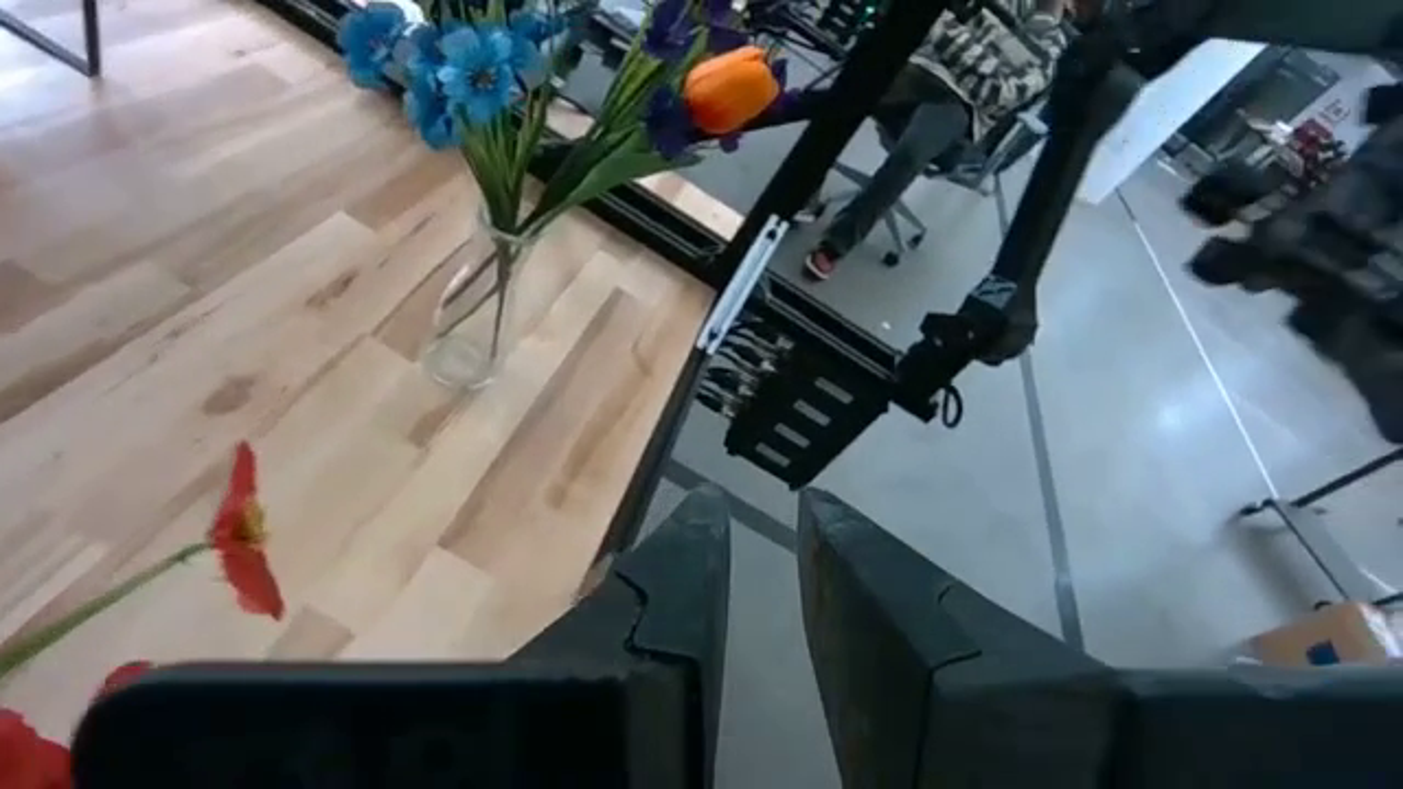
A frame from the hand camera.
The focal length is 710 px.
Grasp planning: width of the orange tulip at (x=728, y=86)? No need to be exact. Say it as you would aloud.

four centimetres

